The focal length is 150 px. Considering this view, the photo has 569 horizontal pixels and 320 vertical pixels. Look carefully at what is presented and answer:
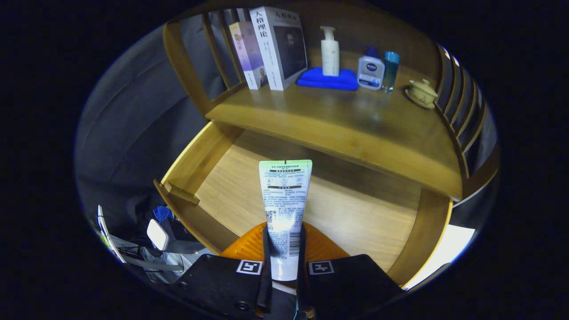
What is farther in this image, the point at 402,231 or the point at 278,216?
the point at 402,231

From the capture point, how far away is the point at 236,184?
0.28 meters

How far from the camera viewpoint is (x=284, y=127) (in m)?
0.17

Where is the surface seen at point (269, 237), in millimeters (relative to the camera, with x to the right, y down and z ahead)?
(-17, 73, 115)

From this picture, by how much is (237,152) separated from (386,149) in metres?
0.30

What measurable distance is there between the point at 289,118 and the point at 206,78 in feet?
2.46

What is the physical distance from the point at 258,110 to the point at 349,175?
0.20 metres

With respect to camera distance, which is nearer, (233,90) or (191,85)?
(191,85)

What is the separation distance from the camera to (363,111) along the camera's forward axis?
17.0cm

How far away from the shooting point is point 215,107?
25.3 centimetres

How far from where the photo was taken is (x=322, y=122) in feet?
0.55

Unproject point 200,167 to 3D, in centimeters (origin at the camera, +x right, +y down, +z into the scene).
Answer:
(-19.4, 0.5, 28.0)

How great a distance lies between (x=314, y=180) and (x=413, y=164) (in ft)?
0.56

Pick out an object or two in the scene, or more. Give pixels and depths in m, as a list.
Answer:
- open drawer (355, 214): 0.209 m
- white tube (284, 209): 0.111 m

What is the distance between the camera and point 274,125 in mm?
176

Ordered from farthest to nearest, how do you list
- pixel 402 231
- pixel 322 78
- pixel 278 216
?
pixel 322 78, pixel 402 231, pixel 278 216

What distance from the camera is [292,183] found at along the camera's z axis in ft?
0.35

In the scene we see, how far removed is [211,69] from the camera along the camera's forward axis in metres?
0.53
